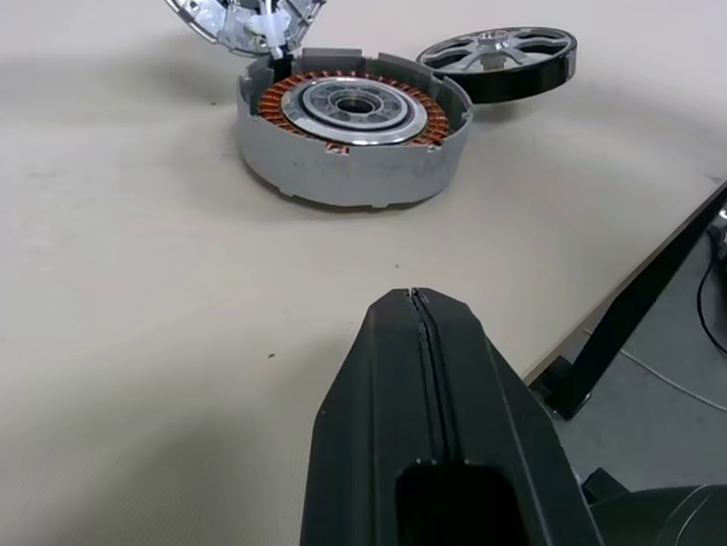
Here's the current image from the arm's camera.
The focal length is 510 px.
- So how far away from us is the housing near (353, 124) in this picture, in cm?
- 18.8 centimeters
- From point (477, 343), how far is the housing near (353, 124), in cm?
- 13.3 centimeters
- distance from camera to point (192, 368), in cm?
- 13.2 centimeters
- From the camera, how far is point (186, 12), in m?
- 0.187 meters
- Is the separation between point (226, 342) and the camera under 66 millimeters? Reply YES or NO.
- NO
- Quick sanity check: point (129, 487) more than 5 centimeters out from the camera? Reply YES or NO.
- YES
